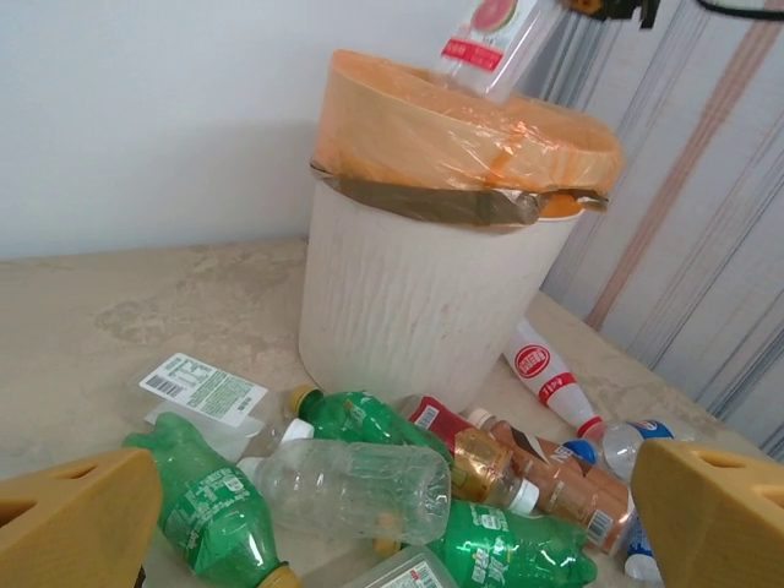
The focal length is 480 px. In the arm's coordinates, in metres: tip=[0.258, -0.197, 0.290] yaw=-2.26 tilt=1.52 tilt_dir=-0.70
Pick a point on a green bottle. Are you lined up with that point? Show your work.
Green bottle: at (213, 517)
Spot straight below the gripper: below the image
Offset right in the image ≈ -0.058 m
Offset up in the image ≈ 0.123 m
Image right, in the arm's axes = (cos(yaw), sin(yaw)) = (cos(-2.26), sin(-2.26)) = (-0.636, -0.772)
Image up, in the arm's axes = (-sin(yaw), cos(yaw)) = (0.772, -0.636)
Move = offset right * image right + offset up * image up = -0.058 * (-0.636, -0.772) + 0.123 * (0.772, -0.636) = (0.132, -0.033) m
New position = tip + move = (0.258, -0.197) + (0.132, -0.033) = (0.390, -0.230) m
Length of the move = sqrt(0.132^2 + (-0.033)^2) = 0.136 m
Lined up (within 0.02 m)? 0.136 >= 0.02, so no
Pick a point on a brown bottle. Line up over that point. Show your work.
Brown bottle: at (578, 493)
Spot straight below the gripper: below the image
Offset right in the image ≈ 0.220 m
Offset up in the image ≈ 0.201 m
Image right, in the arm's axes = (cos(yaw), sin(yaw)) = (cos(-2.26), sin(-2.26)) = (-0.636, -0.772)
Image up, in the arm's axes = (-sin(yaw), cos(yaw)) = (0.772, -0.636)
Move = offset right * image right + offset up * image up = 0.220 * (-0.636, -0.772) + 0.201 * (0.772, -0.636) = (0.015, -0.298) m
New position = tip + move = (0.258, -0.197) + (0.015, -0.298) = (0.273, -0.495) m
Length of the move = sqrt(0.015^2 + (-0.298)^2) = 0.298 m
Lined up to begin with (within 0.02 m)? 0.298 >= 0.02, so no
